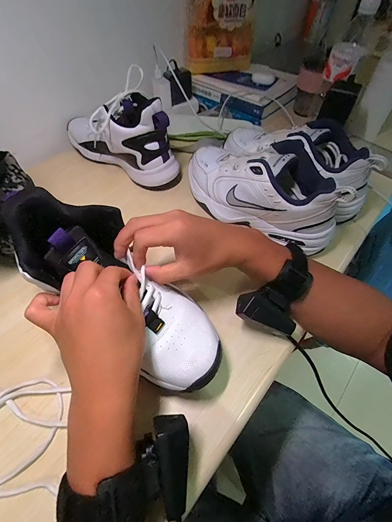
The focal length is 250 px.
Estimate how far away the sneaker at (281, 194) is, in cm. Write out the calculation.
Edge pixels: (188, 165), (336, 223)
Actual size across the view ≈ 25.5 cm
Size in pixels = √((336 - 188)² + (223 - 165)²) = 159 px
Depth = focal length × actual size / size in pixels = 250 × 25.5 / 159 = 40.1 cm
